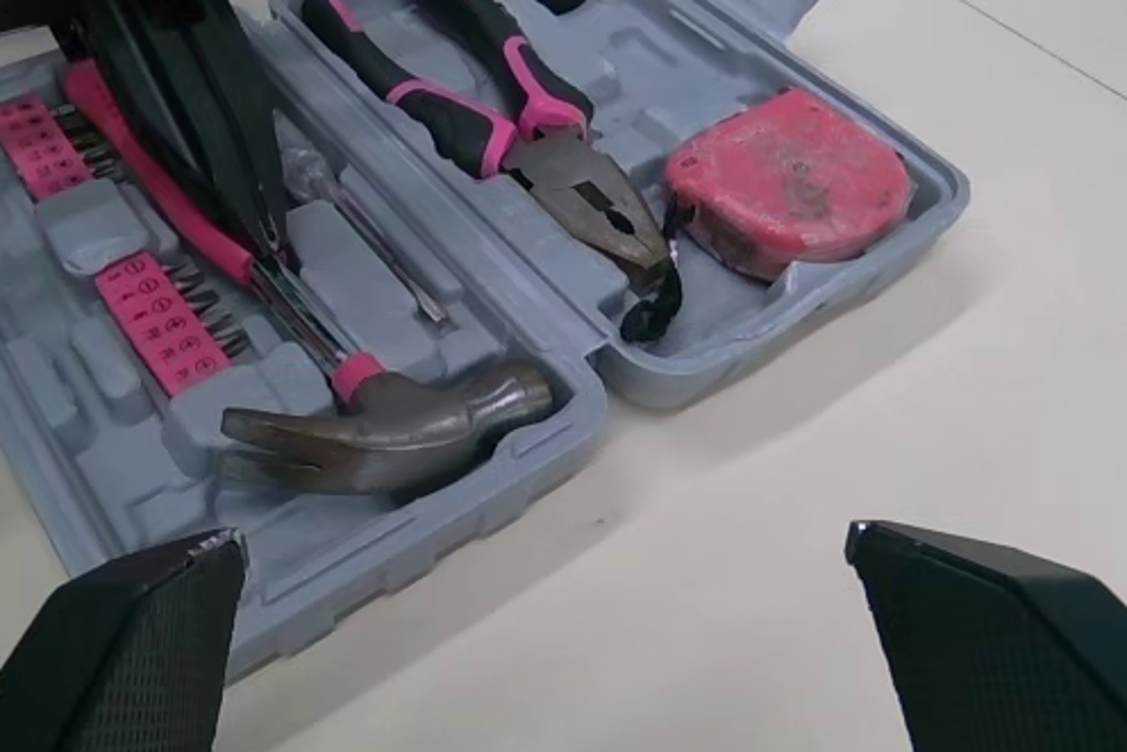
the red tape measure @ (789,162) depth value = 24.7 centimeters
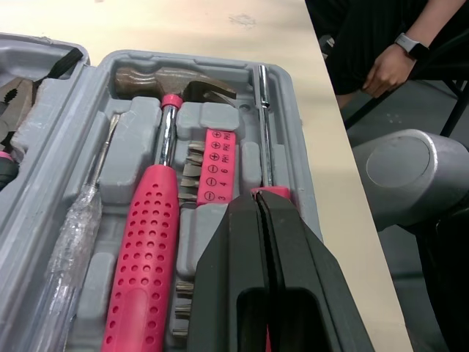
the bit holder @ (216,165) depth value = 13.5 centimeters
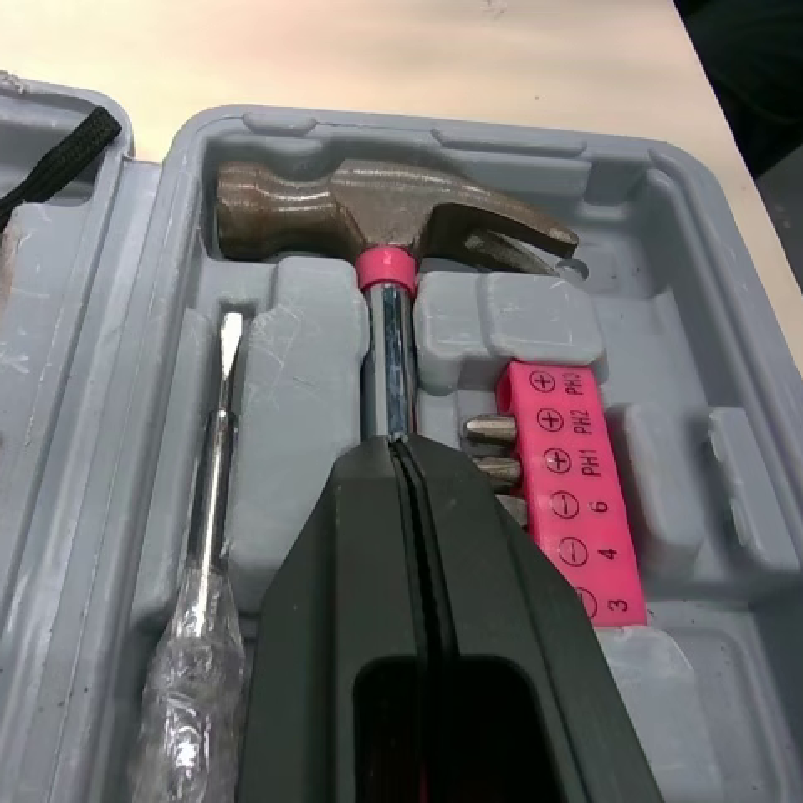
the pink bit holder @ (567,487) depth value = 9.8 centimeters
